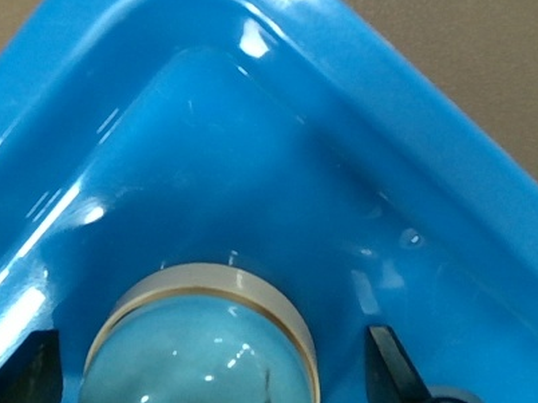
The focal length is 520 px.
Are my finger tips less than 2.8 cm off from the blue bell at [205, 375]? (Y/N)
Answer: N
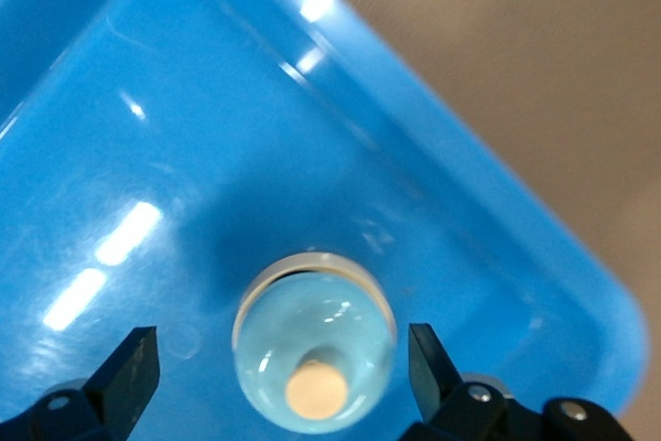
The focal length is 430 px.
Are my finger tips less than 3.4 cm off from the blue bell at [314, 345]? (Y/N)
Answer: Y
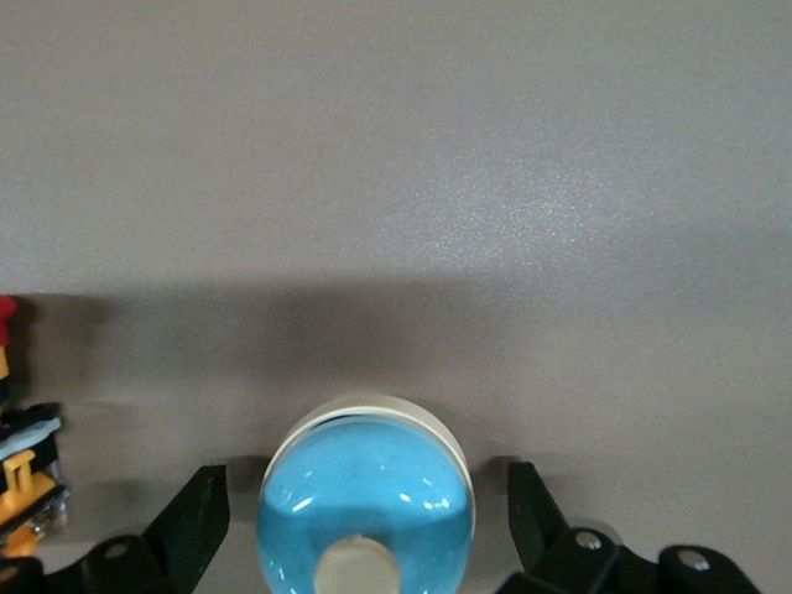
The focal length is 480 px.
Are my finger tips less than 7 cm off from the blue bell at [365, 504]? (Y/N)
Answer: Y
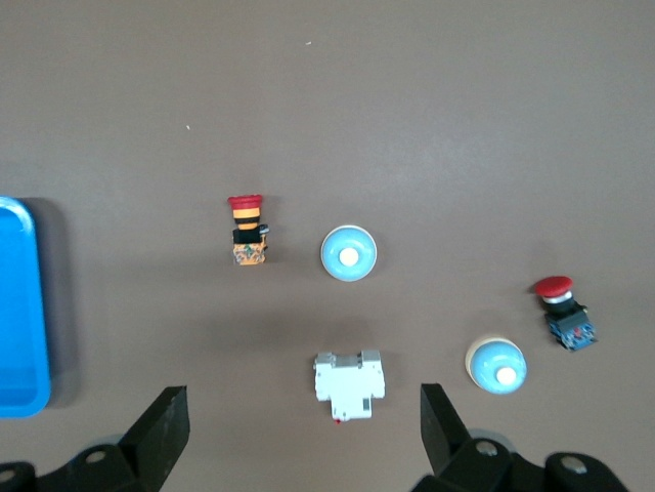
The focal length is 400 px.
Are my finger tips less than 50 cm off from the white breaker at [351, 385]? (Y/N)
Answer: Y
